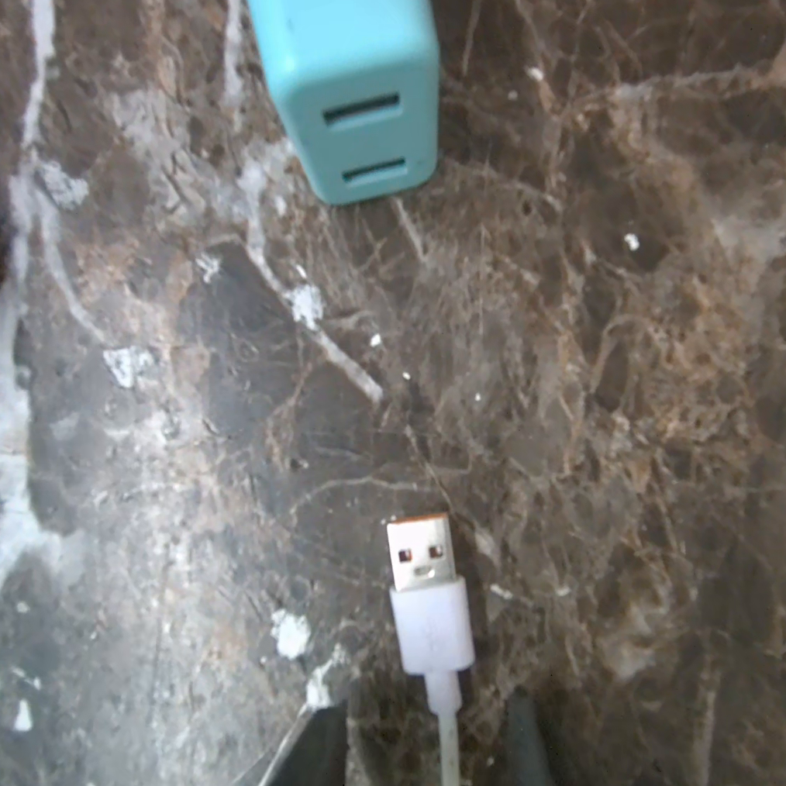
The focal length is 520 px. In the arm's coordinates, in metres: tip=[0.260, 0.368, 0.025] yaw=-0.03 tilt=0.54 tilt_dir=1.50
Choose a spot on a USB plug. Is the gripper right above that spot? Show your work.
USB plug: pixel (426, 588)
Where the gripper would land: (429, 714)
Error right in the image ≈ -0.001 m
Error up in the image ≈ 0.023 m
Image right, in the arm's axes = (cos(yaw), sin(yaw)) = (cos(-0.03), sin(-0.03)) = (1.000, -0.030)
Image up, in the arm's axes = (-sin(yaw), cos(yaw)) = (0.030, 1.000)
Move = error right × image right + error up × image up = -0.001 × (1.000, -0.030) + 0.023 × (0.030, 1.000) = (0.000, 0.023) m
New position = tip + move = (0.260, 0.368) + (0.000, 0.023) = (0.260, 0.391) m
Length of the move = √(0.000² + 0.023²) = 0.023 m
Lined up (within 0.02 m)? 0.023 ≥ 0.02, so no
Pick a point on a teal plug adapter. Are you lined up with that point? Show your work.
Teal plug adapter: pixel (353, 81)
Where the gripper would land: (429, 714)
Error right in the image ≈ -0.012 m
Error up in the image ≈ 0.098 m
Image right, in the arm's axes = (cos(yaw), sin(yaw)) = (cos(-0.03), sin(-0.03)) = (1.000, -0.030)
Image up, in the arm's axes = (-sin(yaw), cos(yaw)) = (0.030, 1.000)
Move = error right × image right + error up × image up = -0.012 × (1.000, -0.030) + 0.098 × (0.030, 1.000) = (-0.009, 0.098) m
New position = tip + move = (0.260, 0.368) + (-0.009, 0.098) = (0.251, 0.466) m
Length of the move = √((-0.009)² + 0.098²) = 0.098 m
Lined up (within 0.02 m)? 0.098 ≥ 0.02, so no
